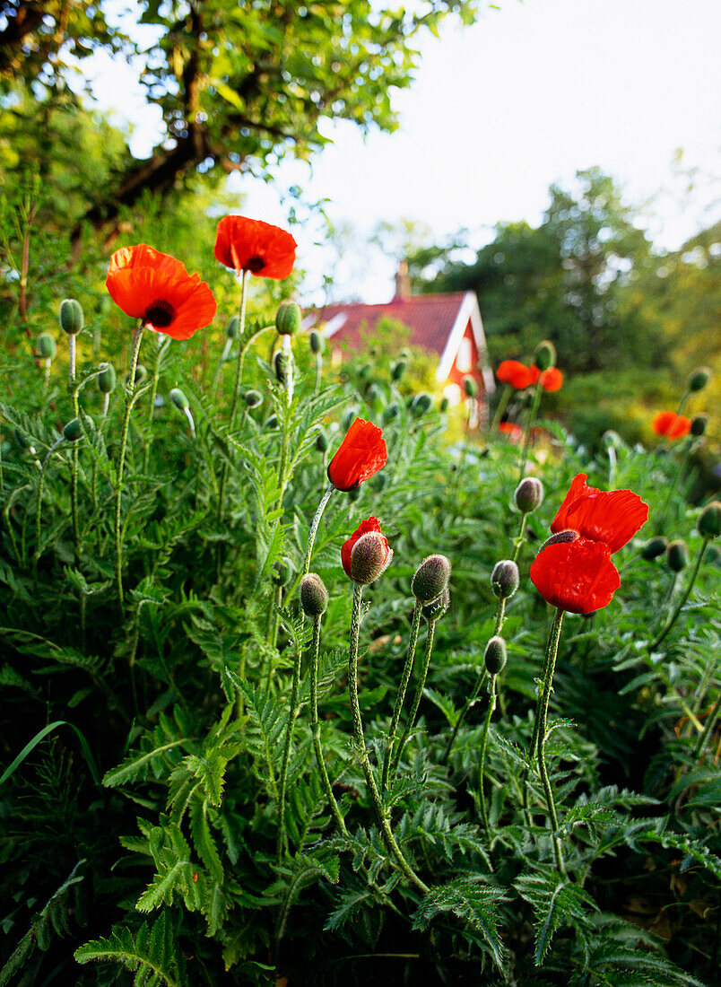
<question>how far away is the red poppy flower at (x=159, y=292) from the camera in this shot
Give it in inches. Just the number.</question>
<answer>29.3</answer>
